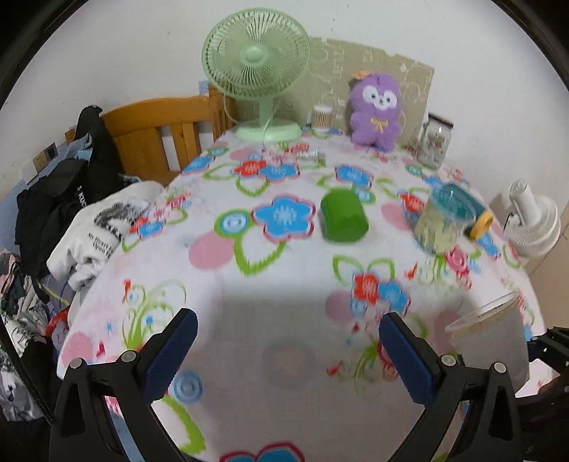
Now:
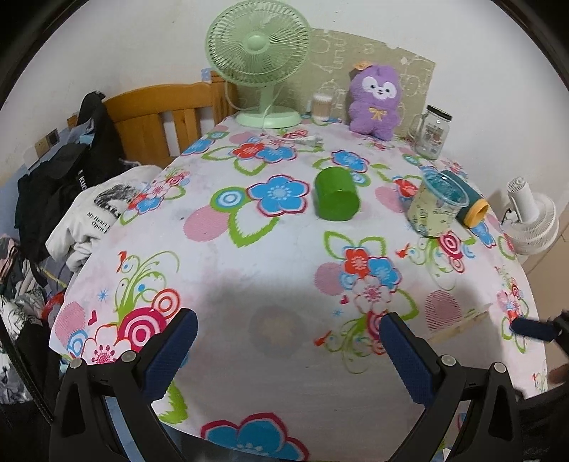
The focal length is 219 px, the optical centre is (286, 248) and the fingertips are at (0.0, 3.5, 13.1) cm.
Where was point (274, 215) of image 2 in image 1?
[280, 240]
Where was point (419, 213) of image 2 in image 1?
[426, 232]
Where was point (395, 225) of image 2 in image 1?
[403, 244]
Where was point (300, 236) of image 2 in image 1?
[308, 263]
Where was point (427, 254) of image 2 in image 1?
[435, 273]
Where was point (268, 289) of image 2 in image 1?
[278, 319]
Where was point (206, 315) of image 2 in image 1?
[217, 348]
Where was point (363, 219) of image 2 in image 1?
[371, 240]
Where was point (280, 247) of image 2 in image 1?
[288, 274]
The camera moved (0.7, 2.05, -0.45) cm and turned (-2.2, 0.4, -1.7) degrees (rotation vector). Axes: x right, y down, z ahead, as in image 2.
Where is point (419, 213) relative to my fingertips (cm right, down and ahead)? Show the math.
Match in image 1: (426, 232)
Lens distortion: too large to triangulate
Depth ≈ 24.8 cm
Right of the camera ≈ 17.4 cm
Down from the camera ≈ -4.6 cm
From the fingertips = (right, down, depth) − fingertips = (17.4, -4.6, 24.8) − (0.0, 3.5, 13.1) = (17.4, -8.1, 11.7) cm
Between the fingers? no
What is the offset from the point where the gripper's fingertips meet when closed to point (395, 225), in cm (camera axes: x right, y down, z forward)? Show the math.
Match in image 1: (403, 244)
Lens distortion: too large to triangulate
Depth ≈ 26.7 cm
Right of the camera ≈ 14.7 cm
Down from the camera ≈ -3.1 cm
From the fingertips = (right, down, depth) − fingertips = (14.7, -3.1, 26.7) − (0.0, 3.5, 13.1) = (14.7, -6.6, 13.6) cm
Between the fingers? no
